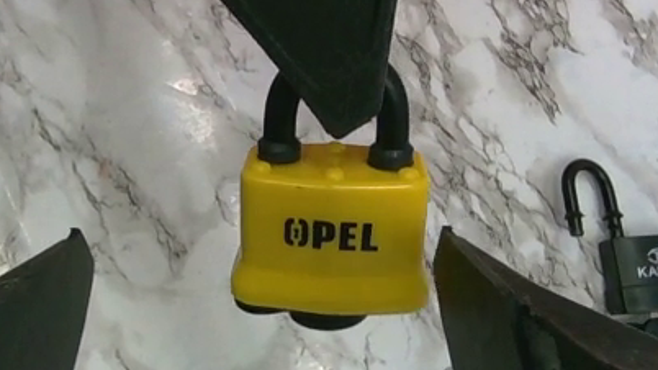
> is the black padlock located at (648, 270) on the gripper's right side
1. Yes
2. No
1. Yes
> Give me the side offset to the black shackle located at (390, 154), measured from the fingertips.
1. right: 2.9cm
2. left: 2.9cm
1. right: 2.9cm
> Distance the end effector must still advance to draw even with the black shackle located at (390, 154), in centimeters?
1.5cm.
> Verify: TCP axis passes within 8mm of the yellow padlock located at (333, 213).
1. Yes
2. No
2. No
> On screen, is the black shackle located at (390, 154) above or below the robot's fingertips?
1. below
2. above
2. above
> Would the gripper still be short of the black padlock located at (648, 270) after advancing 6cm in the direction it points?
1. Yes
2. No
1. Yes
